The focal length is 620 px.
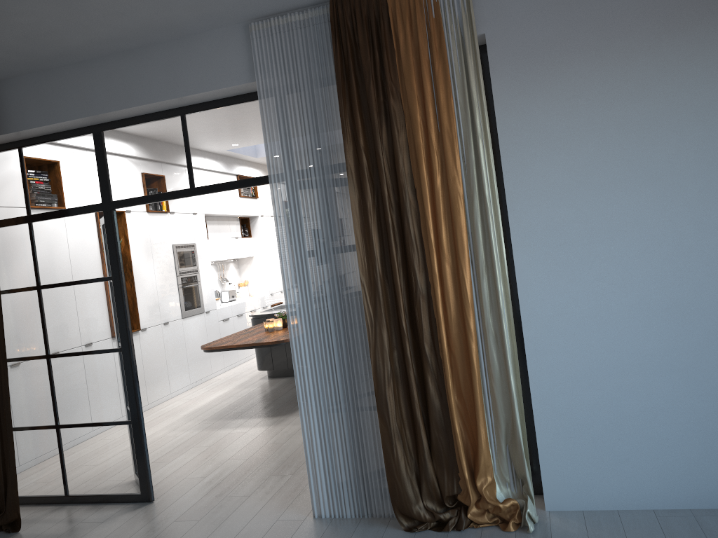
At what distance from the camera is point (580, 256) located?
3.39 meters

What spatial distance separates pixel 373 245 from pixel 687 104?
180cm

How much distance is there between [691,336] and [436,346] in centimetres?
133

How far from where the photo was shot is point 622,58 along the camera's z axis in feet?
10.8

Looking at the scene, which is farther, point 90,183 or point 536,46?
point 90,183

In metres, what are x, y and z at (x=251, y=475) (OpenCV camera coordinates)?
(-0.81, 1.68, 4.70)

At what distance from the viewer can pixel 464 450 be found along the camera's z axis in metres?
3.49

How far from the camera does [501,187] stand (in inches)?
145

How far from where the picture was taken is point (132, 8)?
343cm

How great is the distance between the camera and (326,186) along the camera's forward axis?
12.1ft

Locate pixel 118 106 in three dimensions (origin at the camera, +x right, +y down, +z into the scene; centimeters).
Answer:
(-158, -96, 409)

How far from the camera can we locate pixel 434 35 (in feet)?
11.4

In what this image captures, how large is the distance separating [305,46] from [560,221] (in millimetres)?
1795

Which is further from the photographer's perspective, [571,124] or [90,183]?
[90,183]

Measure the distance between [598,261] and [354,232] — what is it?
1341mm

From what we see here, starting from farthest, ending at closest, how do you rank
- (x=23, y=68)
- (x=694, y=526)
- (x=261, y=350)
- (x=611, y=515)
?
(x=261, y=350)
(x=23, y=68)
(x=611, y=515)
(x=694, y=526)

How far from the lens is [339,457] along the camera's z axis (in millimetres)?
3759

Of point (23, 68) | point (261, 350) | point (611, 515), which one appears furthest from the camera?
point (261, 350)

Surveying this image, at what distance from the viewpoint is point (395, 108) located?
3.52 m

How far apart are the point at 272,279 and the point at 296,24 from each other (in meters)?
8.03

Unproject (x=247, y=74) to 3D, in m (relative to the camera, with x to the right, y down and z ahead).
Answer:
(-0.69, -1.10, 3.84)

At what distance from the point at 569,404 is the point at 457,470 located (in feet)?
2.36

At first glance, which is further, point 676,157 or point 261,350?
point 261,350
